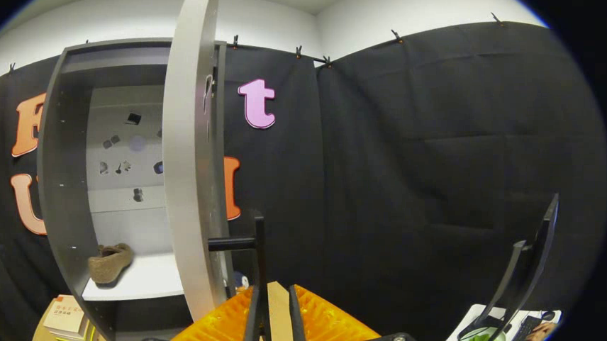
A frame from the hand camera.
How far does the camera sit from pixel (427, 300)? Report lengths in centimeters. Around 71.7 centimeters.
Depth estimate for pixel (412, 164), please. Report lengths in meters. Around 0.847 meters.
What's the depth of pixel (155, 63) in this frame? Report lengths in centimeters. Around 41.1 centimeters.
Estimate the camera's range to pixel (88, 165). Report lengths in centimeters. Around 45.1 centimeters.
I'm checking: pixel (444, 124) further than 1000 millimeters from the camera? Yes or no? No.
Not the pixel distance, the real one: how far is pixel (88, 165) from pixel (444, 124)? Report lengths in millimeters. Around 1182 millimeters.
